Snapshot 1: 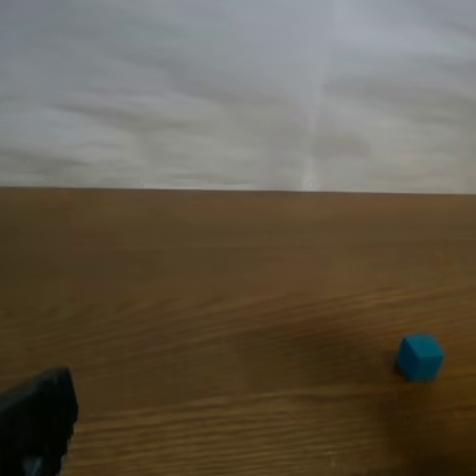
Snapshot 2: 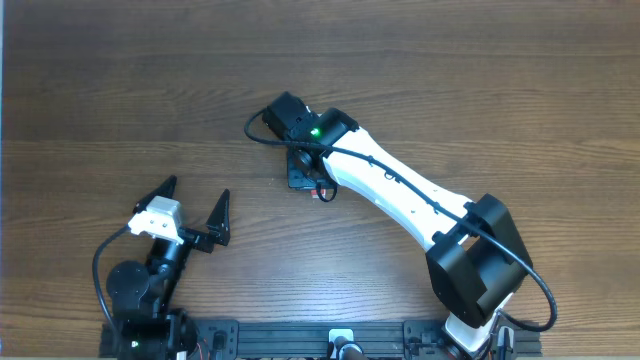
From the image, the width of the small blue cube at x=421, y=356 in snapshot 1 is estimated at 3.9 cm.
